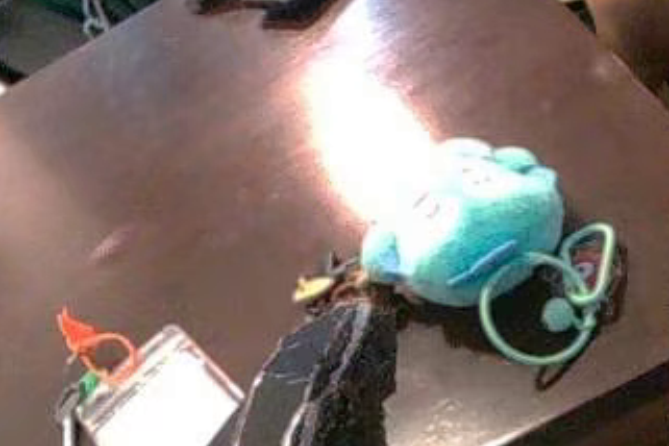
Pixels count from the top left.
Prompt: Robot gripper fingers open to 0.037 m: is the teal plush charm too wide to fit between them? Write 1 for yes and 0 for no.
Response: 1

Prompt: right or left: to end up in the horizontal centre of the frame, which way does the teal plush charm move?
Response: Left.

